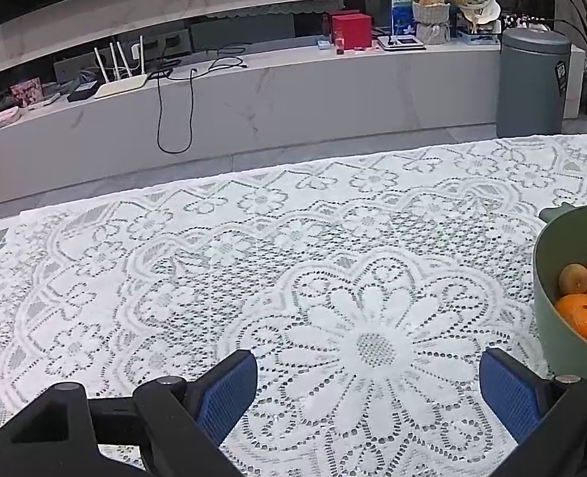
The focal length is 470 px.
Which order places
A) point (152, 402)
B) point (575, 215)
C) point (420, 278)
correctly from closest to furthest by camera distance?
point (152, 402)
point (575, 215)
point (420, 278)

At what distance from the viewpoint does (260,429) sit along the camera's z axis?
308mm

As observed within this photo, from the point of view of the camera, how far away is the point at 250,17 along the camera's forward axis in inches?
68.16

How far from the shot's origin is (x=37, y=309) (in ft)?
1.486

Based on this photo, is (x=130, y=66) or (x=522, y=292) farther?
(x=130, y=66)

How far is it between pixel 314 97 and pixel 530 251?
1312 mm

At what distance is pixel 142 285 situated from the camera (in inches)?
18.15

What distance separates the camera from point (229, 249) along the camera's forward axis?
0.491m

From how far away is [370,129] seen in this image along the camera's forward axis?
5.560 ft

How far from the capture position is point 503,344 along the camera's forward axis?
333mm

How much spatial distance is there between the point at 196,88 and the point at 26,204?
0.832m

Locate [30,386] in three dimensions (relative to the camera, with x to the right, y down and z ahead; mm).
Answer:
(-241, 128, 361)

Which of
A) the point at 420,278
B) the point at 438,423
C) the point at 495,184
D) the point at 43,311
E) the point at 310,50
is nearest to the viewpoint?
the point at 438,423

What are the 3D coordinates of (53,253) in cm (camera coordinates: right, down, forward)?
(-30.4, 1.8, 53.9)

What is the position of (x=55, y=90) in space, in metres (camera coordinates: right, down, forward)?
(-1.035, -0.620, 1.756)

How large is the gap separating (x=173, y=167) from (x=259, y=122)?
35.4 centimetres

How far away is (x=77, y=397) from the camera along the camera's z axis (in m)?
0.091

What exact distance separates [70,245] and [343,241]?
0.344 metres

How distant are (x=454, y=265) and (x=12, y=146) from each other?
5.841 ft

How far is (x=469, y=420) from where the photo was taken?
0.286 metres

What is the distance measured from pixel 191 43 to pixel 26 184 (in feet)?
2.870

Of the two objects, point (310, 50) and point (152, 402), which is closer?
point (152, 402)

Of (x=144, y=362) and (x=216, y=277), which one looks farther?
(x=216, y=277)
